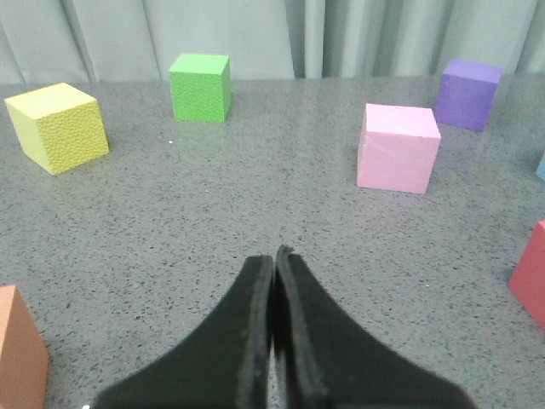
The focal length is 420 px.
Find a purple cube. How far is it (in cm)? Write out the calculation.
Pixel: (468, 87)
Edges: (459, 126), (475, 62)
Size in pixels = sqrt((475 - 459)^2 + (126 - 62)^2) = 66 px
True size: about 7.8 cm
Distance from the camera = focal length * true size / size in pixels = 420 * 7.8 / 66 = 49.6 cm
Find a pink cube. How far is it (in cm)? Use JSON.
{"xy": [400, 140], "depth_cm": 36.2}
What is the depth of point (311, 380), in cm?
6.3
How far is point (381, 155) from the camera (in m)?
0.37
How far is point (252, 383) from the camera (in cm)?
6.5
